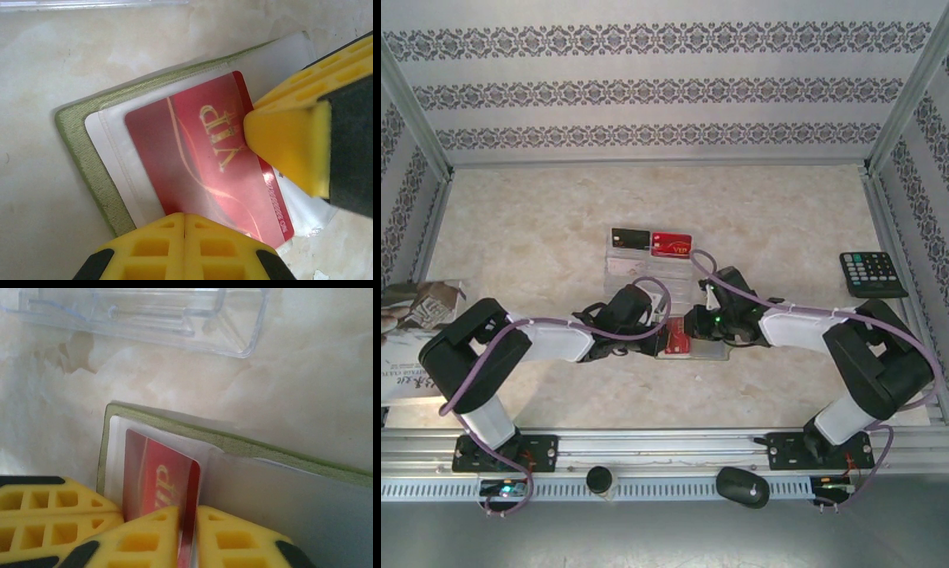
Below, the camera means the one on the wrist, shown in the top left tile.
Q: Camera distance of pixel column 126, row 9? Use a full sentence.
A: Pixel column 126, row 9 has a depth from the camera of 9.6 cm.
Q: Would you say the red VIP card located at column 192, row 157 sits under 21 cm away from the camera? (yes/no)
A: yes
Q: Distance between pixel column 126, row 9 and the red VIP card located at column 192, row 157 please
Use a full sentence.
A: The actual distance between pixel column 126, row 9 and the red VIP card located at column 192, row 157 is close to 6.8 cm.
